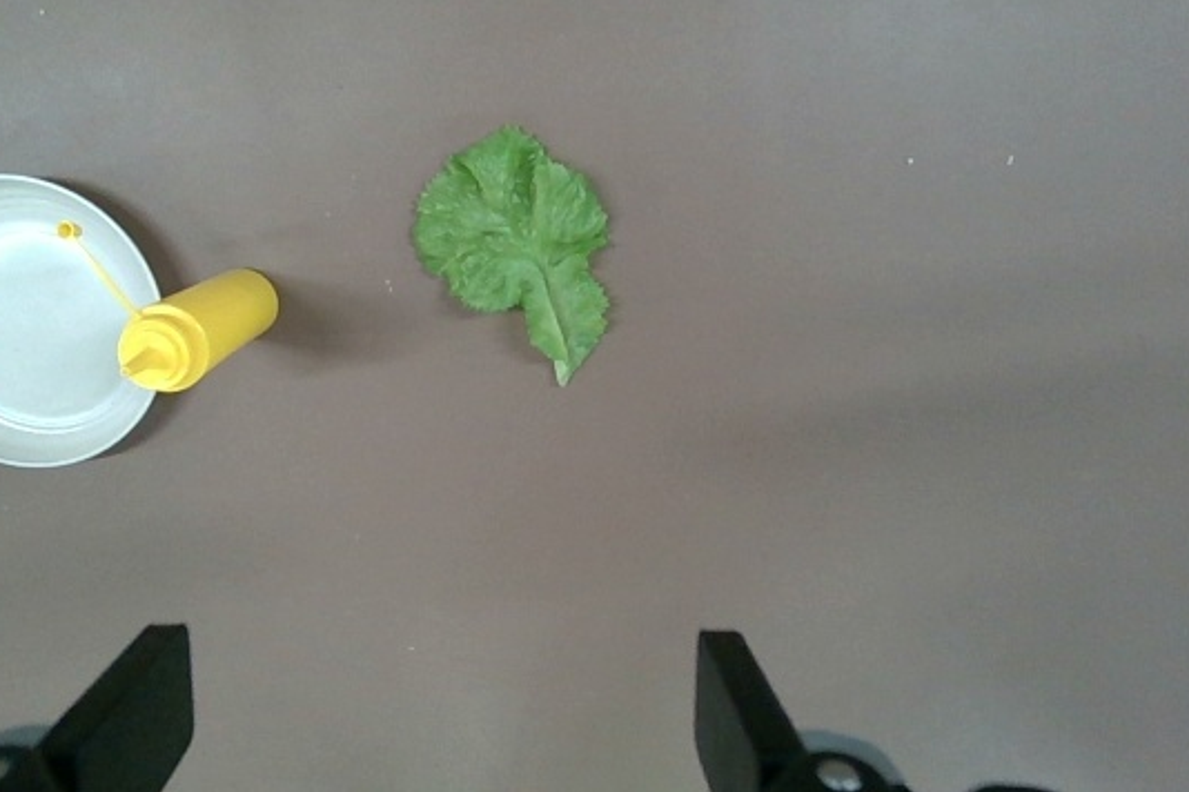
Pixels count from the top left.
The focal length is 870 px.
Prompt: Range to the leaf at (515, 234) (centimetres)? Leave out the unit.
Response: 56.0

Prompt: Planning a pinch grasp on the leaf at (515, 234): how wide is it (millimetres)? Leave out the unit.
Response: 143

